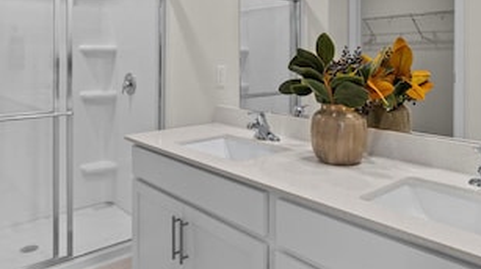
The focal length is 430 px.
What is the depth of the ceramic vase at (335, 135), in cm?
142.2
